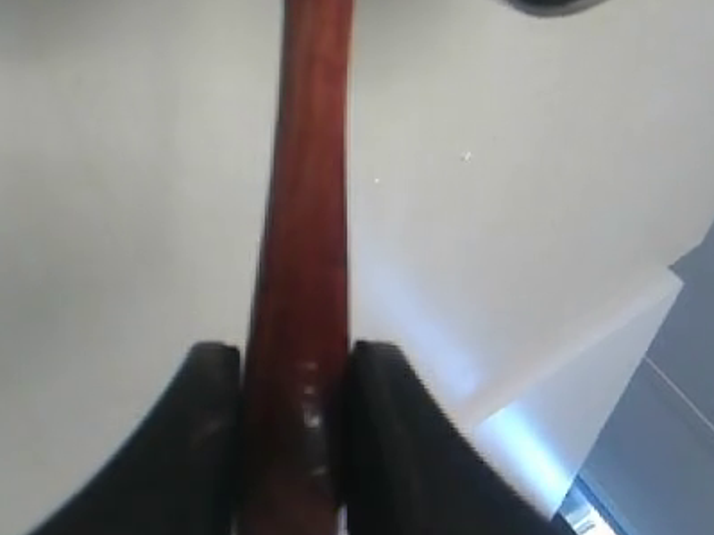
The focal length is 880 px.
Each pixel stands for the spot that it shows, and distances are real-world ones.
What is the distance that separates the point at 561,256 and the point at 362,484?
1.426 ft

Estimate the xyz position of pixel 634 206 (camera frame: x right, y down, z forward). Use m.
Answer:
(0.163, -0.037, 0.532)

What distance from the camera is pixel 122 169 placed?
241 millimetres

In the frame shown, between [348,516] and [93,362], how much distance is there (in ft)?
0.700

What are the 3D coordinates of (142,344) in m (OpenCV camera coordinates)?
(-0.077, 0.027, 0.316)

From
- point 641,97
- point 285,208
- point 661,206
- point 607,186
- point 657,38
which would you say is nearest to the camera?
point 285,208

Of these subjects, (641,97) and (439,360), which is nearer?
(641,97)

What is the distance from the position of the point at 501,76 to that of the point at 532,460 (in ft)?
2.000

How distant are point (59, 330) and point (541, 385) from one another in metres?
0.471

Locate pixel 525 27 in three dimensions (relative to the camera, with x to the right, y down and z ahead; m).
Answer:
(0.060, -0.086, 0.313)

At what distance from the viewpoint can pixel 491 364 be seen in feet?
1.917

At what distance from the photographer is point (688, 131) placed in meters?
0.494

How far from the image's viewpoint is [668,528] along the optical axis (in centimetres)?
166.1

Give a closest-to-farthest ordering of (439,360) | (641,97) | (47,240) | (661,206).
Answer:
1. (47,240)
2. (641,97)
3. (439,360)
4. (661,206)

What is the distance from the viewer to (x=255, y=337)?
110mm

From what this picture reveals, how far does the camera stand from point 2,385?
0.928 ft

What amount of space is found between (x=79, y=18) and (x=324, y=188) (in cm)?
11.7

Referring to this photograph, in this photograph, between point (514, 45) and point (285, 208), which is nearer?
point (285, 208)

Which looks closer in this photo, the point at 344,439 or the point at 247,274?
the point at 344,439

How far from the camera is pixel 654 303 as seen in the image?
0.691m

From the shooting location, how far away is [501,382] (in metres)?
0.629

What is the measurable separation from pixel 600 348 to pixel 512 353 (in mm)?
132

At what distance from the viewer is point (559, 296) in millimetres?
569
